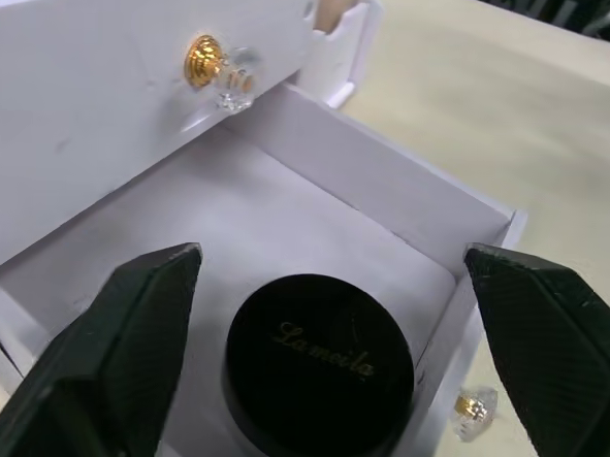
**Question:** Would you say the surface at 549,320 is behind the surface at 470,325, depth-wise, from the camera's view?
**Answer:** nope

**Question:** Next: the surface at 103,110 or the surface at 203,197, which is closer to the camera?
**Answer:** the surface at 103,110

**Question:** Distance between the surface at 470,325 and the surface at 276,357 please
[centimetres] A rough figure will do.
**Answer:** 5 cm

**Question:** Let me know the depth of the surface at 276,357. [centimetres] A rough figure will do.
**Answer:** 9 cm

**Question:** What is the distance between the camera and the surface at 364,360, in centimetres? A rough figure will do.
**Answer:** 9 cm

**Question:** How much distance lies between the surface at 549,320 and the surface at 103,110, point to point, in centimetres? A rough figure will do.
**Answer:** 10 cm

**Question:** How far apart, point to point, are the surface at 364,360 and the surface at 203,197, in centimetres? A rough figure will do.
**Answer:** 11 cm

